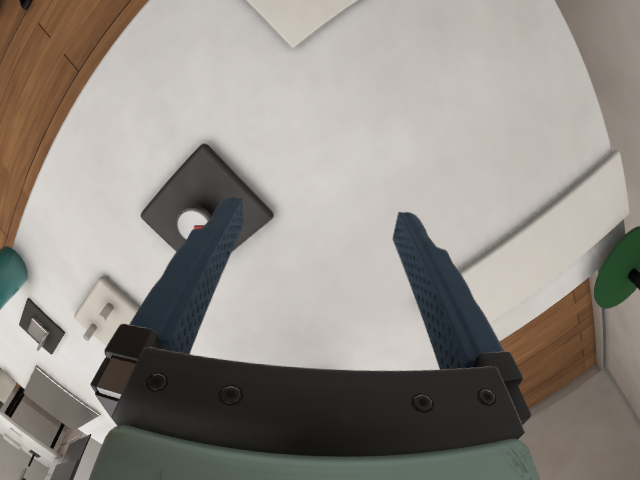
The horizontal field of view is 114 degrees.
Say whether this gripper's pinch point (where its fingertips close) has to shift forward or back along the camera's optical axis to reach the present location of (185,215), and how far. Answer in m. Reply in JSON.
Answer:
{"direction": "forward", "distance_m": 0.222}

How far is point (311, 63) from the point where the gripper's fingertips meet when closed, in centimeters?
26.6

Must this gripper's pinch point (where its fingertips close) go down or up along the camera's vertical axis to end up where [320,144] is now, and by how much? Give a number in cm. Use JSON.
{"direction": "up", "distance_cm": 11.0}

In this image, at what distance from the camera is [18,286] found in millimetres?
466

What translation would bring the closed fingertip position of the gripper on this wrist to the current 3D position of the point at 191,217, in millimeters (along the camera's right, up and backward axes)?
(-166, 18, -223)

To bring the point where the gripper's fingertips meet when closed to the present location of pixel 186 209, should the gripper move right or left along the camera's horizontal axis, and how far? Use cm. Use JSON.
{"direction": "left", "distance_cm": 17.2}

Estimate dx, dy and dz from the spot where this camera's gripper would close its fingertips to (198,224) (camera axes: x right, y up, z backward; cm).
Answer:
(-15.8, 0.9, -22.8)

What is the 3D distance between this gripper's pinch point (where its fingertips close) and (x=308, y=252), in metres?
0.30

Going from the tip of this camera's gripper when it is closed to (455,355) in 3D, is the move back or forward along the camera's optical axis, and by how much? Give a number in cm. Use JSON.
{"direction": "back", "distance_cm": 8.2}

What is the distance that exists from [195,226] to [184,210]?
0.03 meters

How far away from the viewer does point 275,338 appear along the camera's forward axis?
0.56 metres

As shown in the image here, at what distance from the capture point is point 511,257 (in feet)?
1.50

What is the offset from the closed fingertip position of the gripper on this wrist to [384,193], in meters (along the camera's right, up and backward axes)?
(0.087, 0.052, -0.258)

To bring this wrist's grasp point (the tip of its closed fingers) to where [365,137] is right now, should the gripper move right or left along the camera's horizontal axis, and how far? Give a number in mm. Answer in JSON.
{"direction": "right", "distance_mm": 58}

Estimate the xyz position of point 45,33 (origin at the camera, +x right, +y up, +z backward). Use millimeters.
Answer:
(-1186, 892, -810)

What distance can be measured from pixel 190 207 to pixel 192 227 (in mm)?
27

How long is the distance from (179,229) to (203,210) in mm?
45

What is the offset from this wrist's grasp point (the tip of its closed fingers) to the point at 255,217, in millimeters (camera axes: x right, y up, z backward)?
(-87, 19, -258)

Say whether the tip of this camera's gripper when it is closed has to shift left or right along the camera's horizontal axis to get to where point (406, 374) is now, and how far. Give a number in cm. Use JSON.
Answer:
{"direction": "right", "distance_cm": 1.8}

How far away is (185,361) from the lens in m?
0.06
